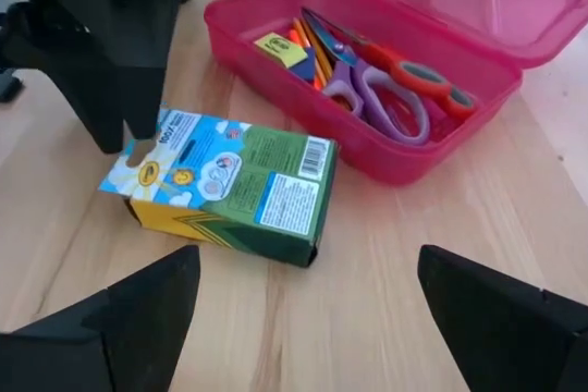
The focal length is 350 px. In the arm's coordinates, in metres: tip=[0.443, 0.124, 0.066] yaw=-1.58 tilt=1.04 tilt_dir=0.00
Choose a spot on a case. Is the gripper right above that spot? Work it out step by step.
Case: pixel (393, 163)
Going straight down, the gripper lands at: (297, 333)
Gap right in the picture ~ 0.056 m
Gap up in the picture ~ 0.088 m
Picture right, in the arm's axes = (cos(yaw), sin(yaw)) = (cos(-1.58), sin(-1.58)) = (-0.009, -1.000)
Picture up, in the arm's axes = (-sin(yaw), cos(yaw)) = (1.000, -0.009)
Move = gap right * picture right + gap up * picture up = 0.056 * (-0.009, -1.000) + 0.088 * (1.000, -0.009) = (0.087, -0.057) m
Goal = tip + move = (0.443, 0.124) + (0.087, -0.057) = (0.530, 0.067) m
Distance to move = sqrt(0.087**2 + (-0.057)**2) = 0.104 m
Lined up (within 0.02 m)? 0.104 >= 0.02, so no
